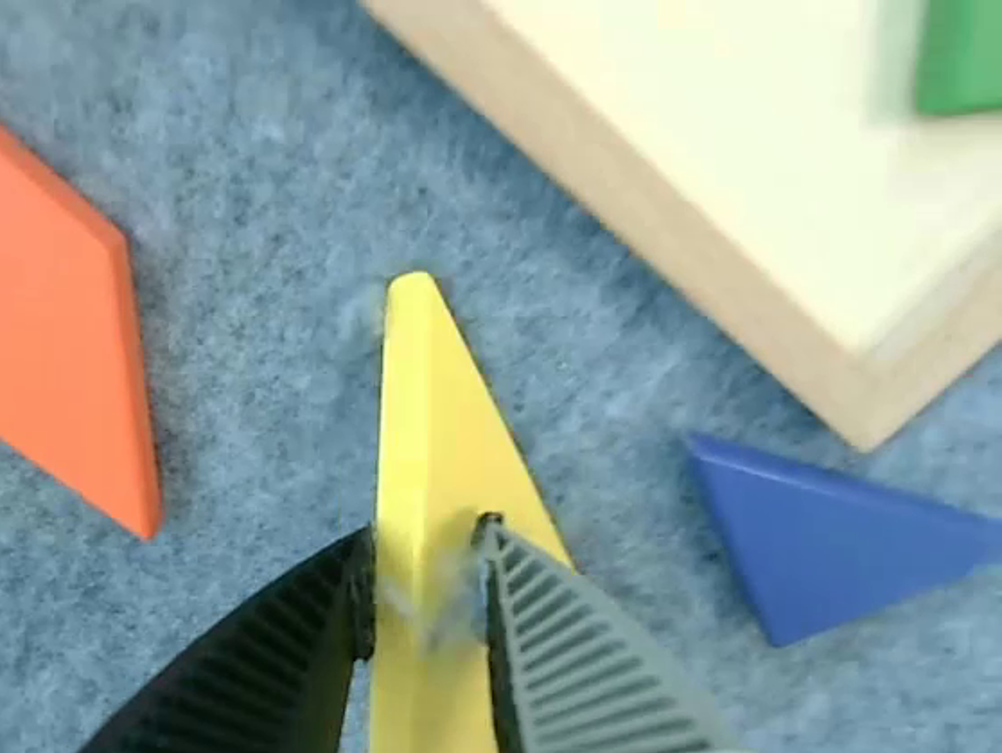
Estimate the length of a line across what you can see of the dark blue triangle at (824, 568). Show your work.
Real size ≈ 3.1 cm
Edge pixels: (805, 637), (851, 476)
Size in pixels = sqrt((851 - 805)^2 + (637 - 476)^2) = 167 px
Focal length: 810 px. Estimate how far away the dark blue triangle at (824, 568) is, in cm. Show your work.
Depth = focal length * real size / size in pixels = 810 * 3.1 / 167 = 15.0 cm
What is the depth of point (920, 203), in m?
0.12
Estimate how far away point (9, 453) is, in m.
0.14
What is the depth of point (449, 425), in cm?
12.4
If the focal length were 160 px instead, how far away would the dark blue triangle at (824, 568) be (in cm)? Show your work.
Depth = focal length * real size / size in pixels = 160 * 3.1 / 167 = 3.0 cm
